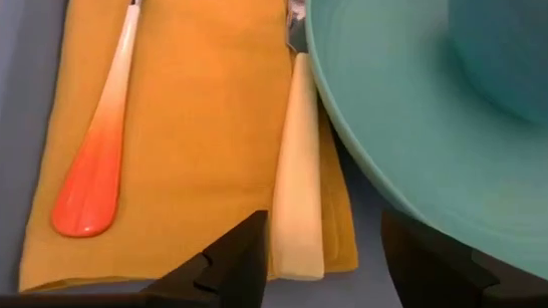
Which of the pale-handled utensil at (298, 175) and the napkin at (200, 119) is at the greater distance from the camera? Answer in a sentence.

In this photo, of the pale-handled utensil at (298, 175) and the napkin at (200, 119), the more distant one is the napkin.

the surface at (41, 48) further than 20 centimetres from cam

No.

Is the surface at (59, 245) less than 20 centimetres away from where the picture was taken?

Yes.

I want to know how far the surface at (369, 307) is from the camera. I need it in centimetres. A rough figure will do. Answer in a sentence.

From the viewpoint of this photo, the surface at (369, 307) is 13 centimetres away.

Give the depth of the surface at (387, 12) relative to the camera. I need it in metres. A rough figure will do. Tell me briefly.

The surface at (387, 12) is at a depth of 0.20 metres.

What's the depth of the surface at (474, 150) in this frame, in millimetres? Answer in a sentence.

The surface at (474, 150) lies at roughly 168 millimetres from the camera.

